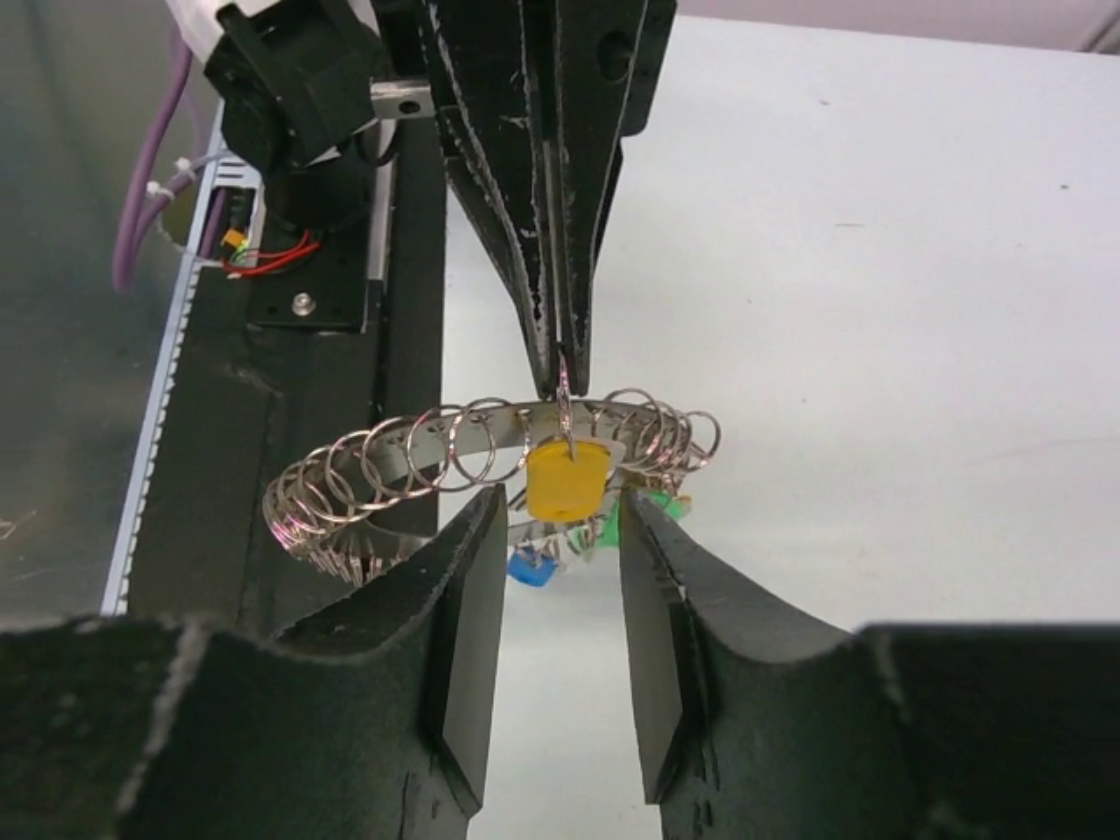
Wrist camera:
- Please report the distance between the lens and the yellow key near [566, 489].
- 192 mm
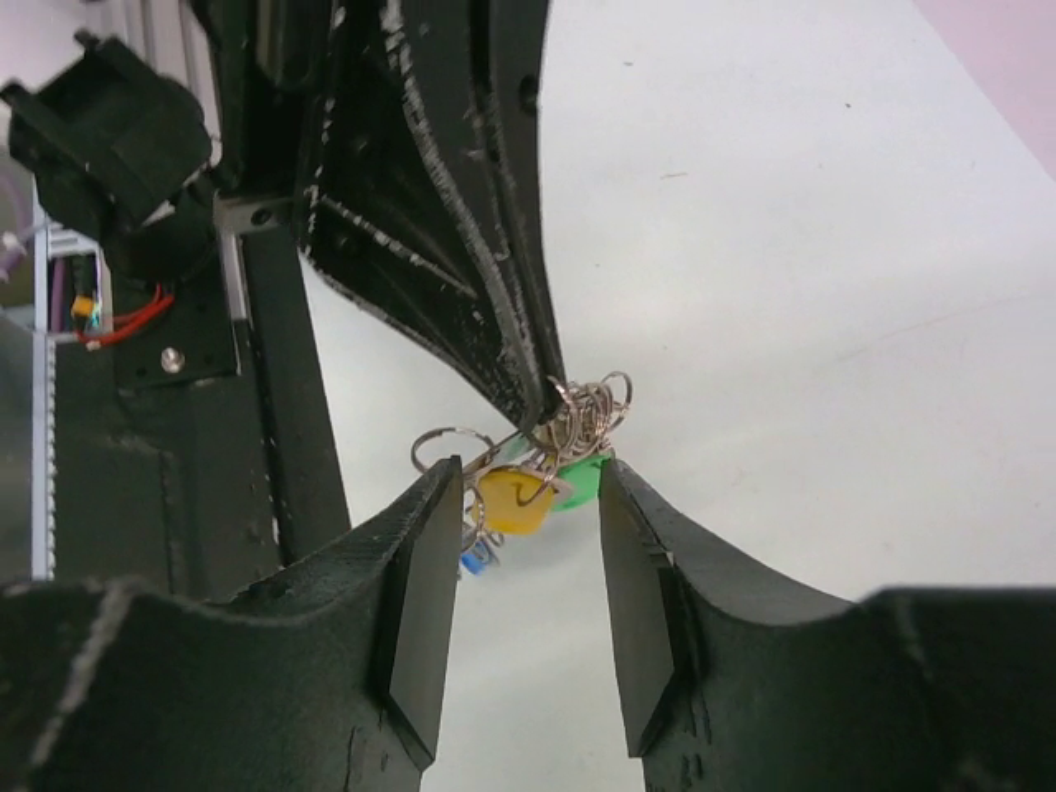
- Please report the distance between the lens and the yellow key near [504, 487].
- 184 mm
